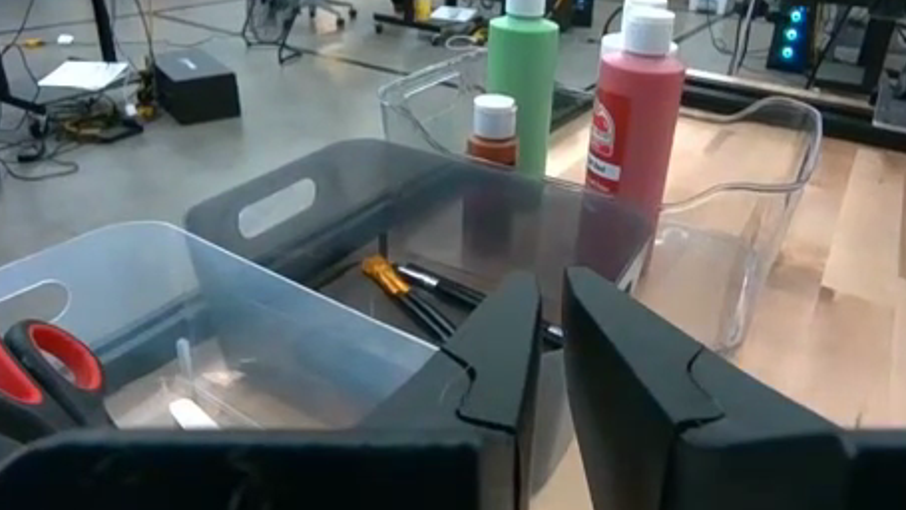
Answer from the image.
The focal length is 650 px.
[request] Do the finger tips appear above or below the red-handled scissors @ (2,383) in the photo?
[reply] above
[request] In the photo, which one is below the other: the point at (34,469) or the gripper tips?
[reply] the point at (34,469)
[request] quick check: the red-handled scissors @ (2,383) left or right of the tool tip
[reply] left
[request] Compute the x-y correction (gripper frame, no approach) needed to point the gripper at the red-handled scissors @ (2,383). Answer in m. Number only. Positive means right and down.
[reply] -0.172, 0.080
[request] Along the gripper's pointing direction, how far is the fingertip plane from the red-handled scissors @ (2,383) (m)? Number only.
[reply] 0.078
